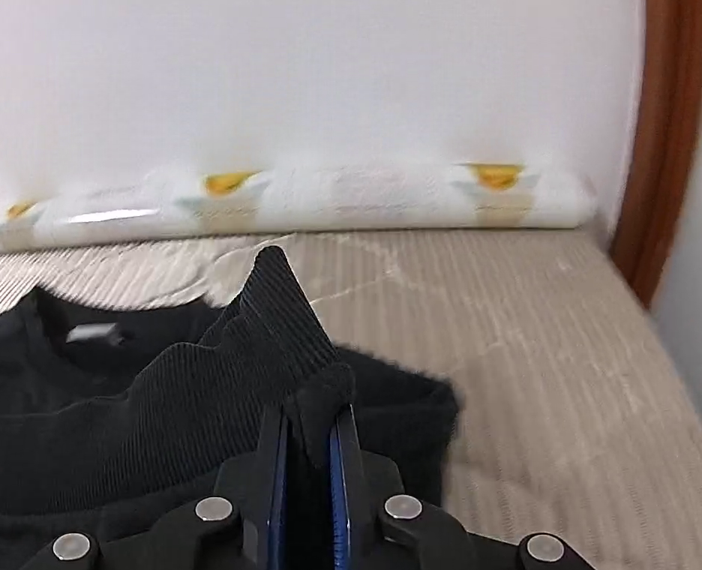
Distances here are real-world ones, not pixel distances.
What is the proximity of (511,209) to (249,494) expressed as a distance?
35.6 cm

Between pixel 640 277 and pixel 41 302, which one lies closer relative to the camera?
pixel 41 302

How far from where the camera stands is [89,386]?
0.25 m

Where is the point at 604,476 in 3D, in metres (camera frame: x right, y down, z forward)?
(0.132, 0.095, 0.195)

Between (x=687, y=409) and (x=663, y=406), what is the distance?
1.9cm

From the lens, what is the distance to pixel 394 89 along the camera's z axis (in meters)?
0.37

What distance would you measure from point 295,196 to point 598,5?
0.34m

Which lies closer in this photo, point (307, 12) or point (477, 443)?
point (477, 443)

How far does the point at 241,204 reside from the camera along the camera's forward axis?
386mm

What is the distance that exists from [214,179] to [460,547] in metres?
0.38

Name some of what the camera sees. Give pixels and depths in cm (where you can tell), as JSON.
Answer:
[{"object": "long pillow", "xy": [337, 208], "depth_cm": 38.7}, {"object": "sweatshirt", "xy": [223, 380]}]

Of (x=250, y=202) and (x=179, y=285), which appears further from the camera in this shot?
(x=250, y=202)

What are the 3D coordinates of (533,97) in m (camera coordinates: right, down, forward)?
(0.170, -0.171, 0.375)

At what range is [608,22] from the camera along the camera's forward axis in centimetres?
32.4

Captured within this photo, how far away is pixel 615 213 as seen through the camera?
436mm

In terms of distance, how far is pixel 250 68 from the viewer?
0.36 m

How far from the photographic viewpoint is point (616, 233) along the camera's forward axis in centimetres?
43.9

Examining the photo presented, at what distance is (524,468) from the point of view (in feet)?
0.67
